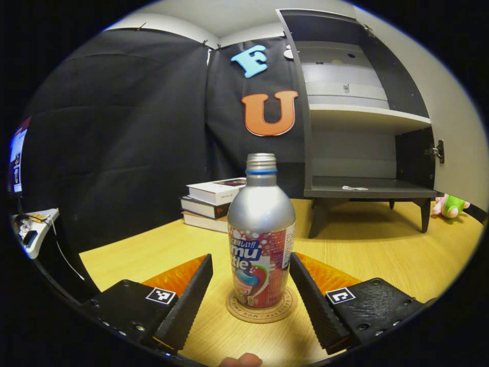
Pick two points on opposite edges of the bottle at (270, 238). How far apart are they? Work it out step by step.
Physical size ≈ 5.5 cm
Endpoints: (228, 238), (294, 238)
Apparent size = 294 − 228 = 66 px
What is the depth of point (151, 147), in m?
0.67
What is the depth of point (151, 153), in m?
0.67
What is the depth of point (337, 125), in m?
0.41
